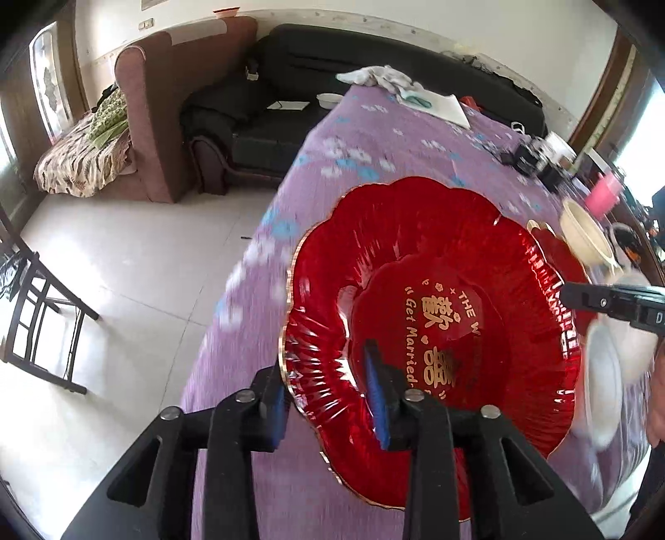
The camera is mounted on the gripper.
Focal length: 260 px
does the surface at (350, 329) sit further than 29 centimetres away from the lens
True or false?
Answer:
false
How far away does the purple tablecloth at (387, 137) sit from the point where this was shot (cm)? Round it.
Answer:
approx. 31 centimetres
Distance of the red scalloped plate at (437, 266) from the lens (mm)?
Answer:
approx. 168 millimetres
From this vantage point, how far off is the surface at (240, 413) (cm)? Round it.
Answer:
approx. 7 centimetres
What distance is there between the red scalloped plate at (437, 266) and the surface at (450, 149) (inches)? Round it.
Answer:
approx. 12 inches
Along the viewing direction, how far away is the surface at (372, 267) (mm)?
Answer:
approx. 153 millimetres
